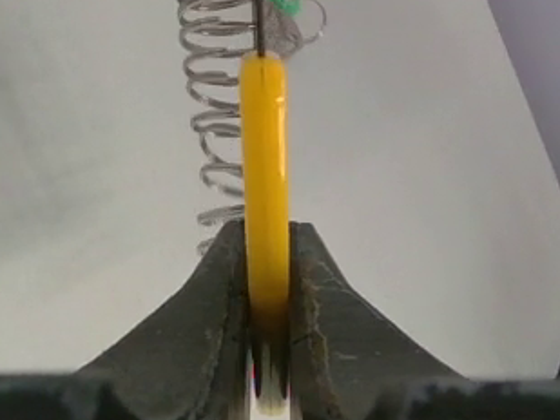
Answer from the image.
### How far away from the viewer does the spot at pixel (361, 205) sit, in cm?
approx. 38.5cm

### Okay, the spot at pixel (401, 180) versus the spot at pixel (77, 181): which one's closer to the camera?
the spot at pixel (77, 181)

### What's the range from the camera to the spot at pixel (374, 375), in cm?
approx. 7.9cm

